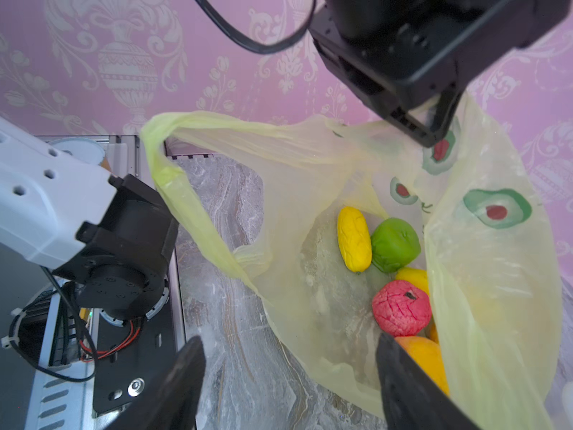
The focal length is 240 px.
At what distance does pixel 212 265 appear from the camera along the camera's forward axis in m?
0.339

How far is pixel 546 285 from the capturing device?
19.3 centimetres

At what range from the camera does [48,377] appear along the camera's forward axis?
0.234m

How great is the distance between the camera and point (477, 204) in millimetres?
178

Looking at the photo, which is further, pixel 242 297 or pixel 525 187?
pixel 242 297

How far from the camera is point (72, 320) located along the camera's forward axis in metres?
0.266

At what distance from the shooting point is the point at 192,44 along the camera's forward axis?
0.394 m

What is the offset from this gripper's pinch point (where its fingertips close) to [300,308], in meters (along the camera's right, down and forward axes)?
(0.019, 0.070, 0.235)

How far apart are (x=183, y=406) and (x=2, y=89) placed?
0.522 metres

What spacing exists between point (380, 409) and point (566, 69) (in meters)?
0.687

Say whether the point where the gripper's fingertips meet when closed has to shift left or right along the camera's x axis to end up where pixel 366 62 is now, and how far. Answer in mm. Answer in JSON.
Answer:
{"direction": "right", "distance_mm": 33}

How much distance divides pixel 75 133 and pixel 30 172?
14.43 inches

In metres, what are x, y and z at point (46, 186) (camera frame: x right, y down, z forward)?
(-0.155, -0.018, 0.156)

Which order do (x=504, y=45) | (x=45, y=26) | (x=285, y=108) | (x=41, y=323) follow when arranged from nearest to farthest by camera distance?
(x=504, y=45) → (x=41, y=323) → (x=45, y=26) → (x=285, y=108)

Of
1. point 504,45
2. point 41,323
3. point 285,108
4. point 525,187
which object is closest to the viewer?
point 504,45

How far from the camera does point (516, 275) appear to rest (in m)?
0.195

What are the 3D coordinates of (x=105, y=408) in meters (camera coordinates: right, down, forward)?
(-0.165, 0.165, 0.225)

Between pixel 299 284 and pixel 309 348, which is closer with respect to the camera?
pixel 309 348

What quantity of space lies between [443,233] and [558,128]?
22.34 inches

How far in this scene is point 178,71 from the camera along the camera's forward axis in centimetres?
41.4

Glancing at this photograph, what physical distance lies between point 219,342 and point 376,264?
0.259 metres

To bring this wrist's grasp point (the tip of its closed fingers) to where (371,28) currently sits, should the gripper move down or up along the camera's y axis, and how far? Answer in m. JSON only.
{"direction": "up", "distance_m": 0.118}

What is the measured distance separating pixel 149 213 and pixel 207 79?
330 mm

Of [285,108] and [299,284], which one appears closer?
[299,284]

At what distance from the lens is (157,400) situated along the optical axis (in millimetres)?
65

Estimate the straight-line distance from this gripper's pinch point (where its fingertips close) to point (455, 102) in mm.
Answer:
162

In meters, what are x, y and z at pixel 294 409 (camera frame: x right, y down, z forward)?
(0.008, 0.194, 0.262)
